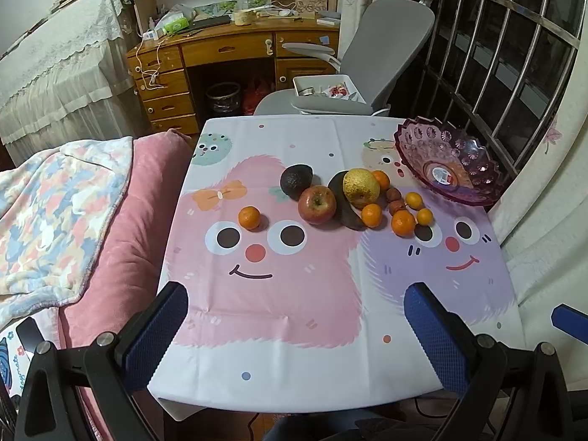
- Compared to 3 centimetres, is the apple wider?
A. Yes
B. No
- A.
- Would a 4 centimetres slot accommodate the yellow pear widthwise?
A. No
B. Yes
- A.
